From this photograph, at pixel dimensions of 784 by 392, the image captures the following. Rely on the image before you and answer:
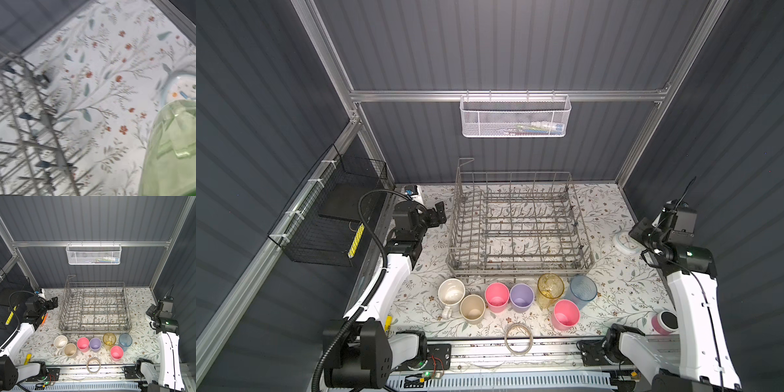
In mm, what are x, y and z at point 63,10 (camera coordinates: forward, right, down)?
(588, -87, -223)

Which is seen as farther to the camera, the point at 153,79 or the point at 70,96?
the point at 70,96

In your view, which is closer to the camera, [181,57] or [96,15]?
[181,57]

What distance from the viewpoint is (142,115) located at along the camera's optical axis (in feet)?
1.279

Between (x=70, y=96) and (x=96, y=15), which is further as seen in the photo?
(x=96, y=15)

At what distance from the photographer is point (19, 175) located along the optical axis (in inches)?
18.55

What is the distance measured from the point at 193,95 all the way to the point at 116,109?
0.509 ft

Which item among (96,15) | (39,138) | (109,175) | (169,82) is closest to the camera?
(169,82)

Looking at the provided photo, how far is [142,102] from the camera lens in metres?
0.399

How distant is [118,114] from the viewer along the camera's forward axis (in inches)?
16.31

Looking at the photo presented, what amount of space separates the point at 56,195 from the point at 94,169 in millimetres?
87

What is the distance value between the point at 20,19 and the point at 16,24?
0.017 meters

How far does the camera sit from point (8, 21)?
0.553m

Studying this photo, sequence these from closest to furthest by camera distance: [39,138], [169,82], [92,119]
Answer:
[169,82], [92,119], [39,138]

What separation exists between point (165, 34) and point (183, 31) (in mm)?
39

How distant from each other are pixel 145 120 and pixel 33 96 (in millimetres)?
280

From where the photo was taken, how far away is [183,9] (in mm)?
454

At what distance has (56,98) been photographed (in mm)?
497

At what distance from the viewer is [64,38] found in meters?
0.554

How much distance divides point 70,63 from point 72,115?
124 mm

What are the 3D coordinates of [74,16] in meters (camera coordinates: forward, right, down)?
(0.566, -0.056, -0.203)

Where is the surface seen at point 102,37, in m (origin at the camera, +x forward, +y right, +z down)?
(0.500, 0.016, -0.137)

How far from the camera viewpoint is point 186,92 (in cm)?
33.5
